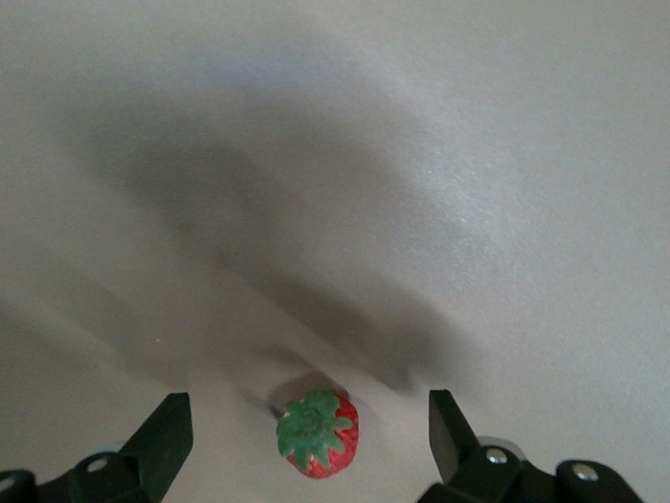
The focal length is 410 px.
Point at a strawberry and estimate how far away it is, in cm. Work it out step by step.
Pixel: (317, 429)
Endpoints: (278, 437), (358, 431)
Size in the image = √((358 - 278)² + (437 - 431)²) = 80 px
Physical size ≈ 3.0 cm
Distance = focal length × physical size / size in the image = 410 × 3.0 / 80 = 15.4 cm
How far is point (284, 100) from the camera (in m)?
0.142
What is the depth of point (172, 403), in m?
0.140
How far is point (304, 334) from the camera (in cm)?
16.3
